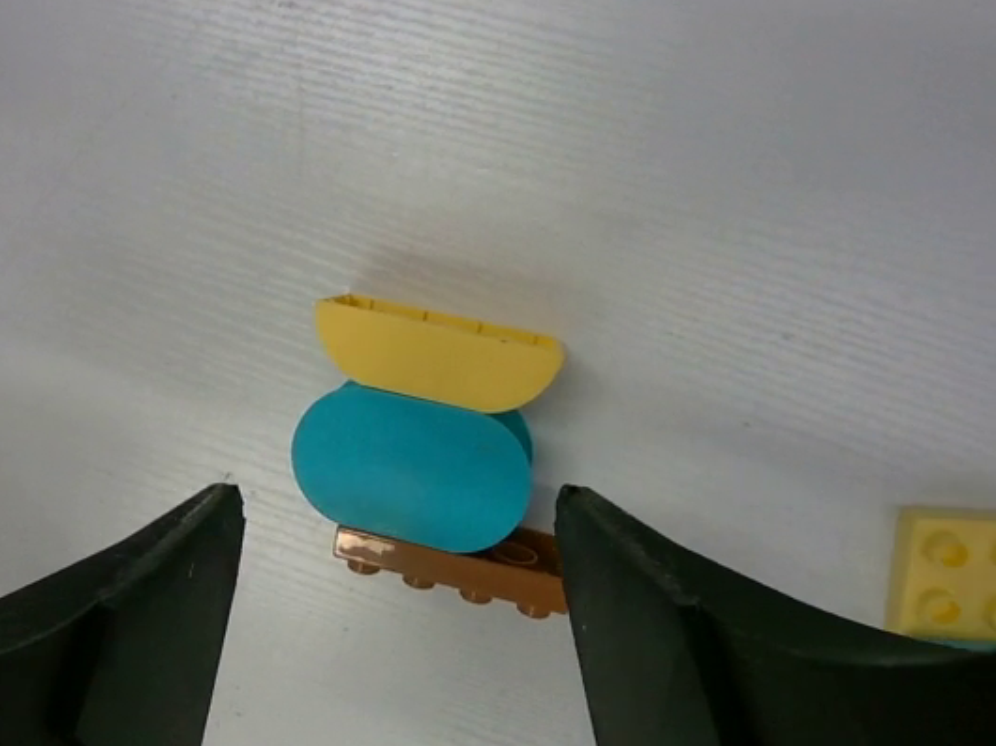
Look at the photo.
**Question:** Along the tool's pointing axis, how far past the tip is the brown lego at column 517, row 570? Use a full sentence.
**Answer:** Only counting the approach direction, the brown lego at column 517, row 570 is forward of the fingertip plane by 1 centimetre.

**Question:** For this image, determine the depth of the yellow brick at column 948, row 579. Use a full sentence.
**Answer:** The depth at the yellow brick at column 948, row 579 is 19 centimetres.

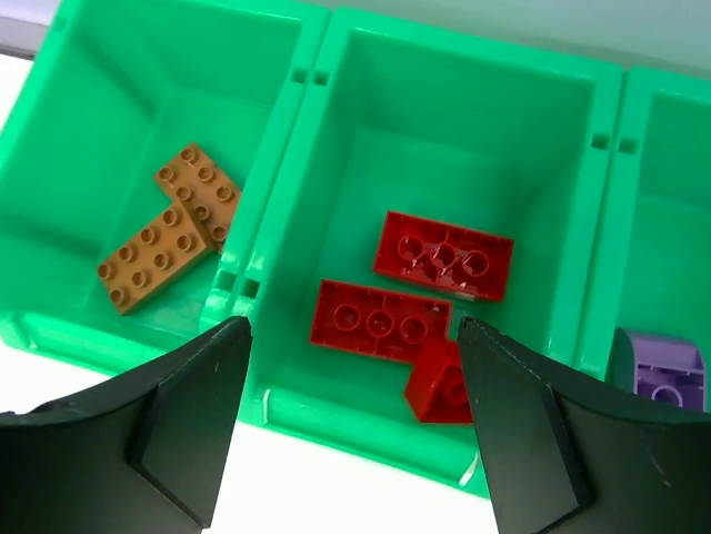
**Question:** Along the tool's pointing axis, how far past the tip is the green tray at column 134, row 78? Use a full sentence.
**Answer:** Only counting the approach direction, the green tray at column 134, row 78 is forward of the fingertip plane by 14 centimetres.

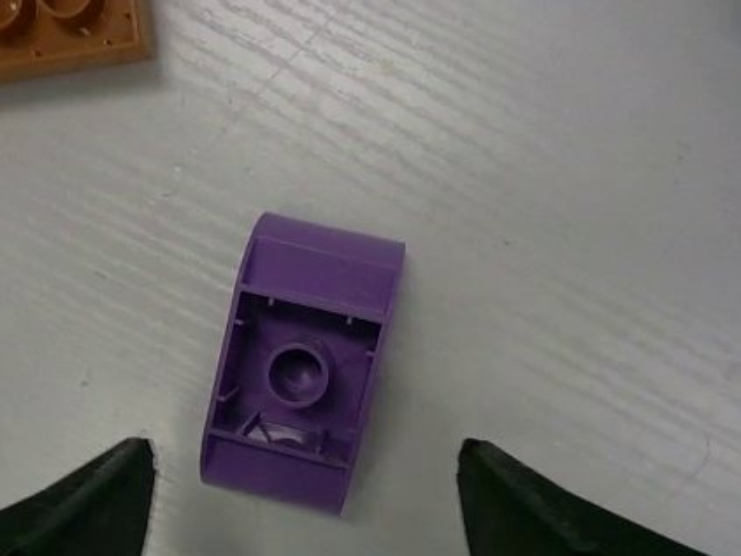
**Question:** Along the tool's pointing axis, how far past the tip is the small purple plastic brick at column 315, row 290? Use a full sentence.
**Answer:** Only counting the approach direction, the small purple plastic brick at column 315, row 290 is forward of the fingertip plane by 2 centimetres.

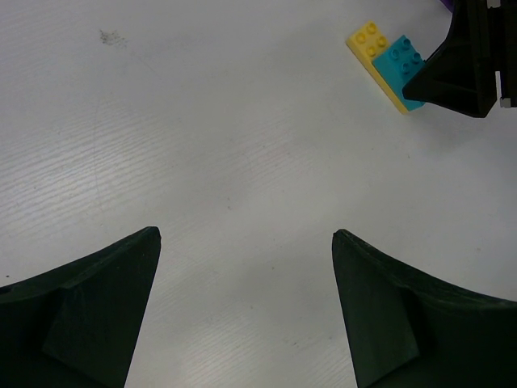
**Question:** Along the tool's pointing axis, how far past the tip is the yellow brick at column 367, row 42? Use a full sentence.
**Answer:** Only counting the approach direction, the yellow brick at column 367, row 42 is forward of the fingertip plane by 24 centimetres.

